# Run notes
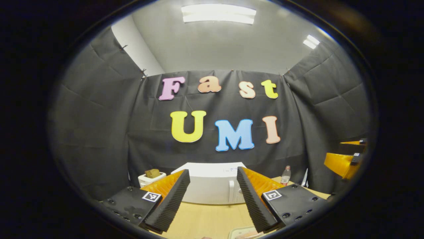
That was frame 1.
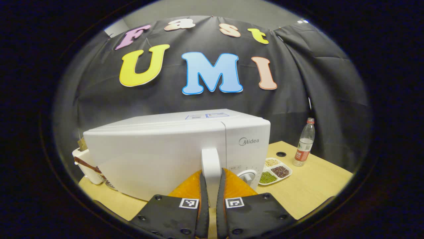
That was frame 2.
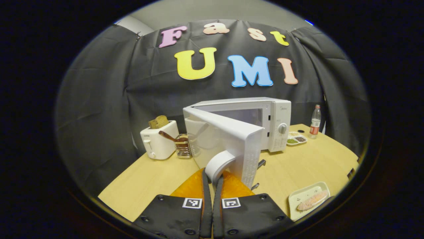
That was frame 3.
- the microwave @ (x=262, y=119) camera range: 0.40 m
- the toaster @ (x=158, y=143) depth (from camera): 0.44 m
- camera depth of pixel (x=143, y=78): 0.69 m
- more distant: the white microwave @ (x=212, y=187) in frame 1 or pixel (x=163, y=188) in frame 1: the white microwave @ (x=212, y=187) in frame 1
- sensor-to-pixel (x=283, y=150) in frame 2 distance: 0.48 m
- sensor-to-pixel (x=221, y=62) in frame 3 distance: 0.70 m
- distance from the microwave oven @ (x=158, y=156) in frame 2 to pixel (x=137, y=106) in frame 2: 0.50 m
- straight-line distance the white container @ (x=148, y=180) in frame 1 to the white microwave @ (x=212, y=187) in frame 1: 0.40 m
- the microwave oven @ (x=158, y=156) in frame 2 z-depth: 0.13 m
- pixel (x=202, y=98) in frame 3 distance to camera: 0.76 m
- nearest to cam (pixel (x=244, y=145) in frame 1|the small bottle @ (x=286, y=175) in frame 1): the small bottle @ (x=286, y=175) in frame 1
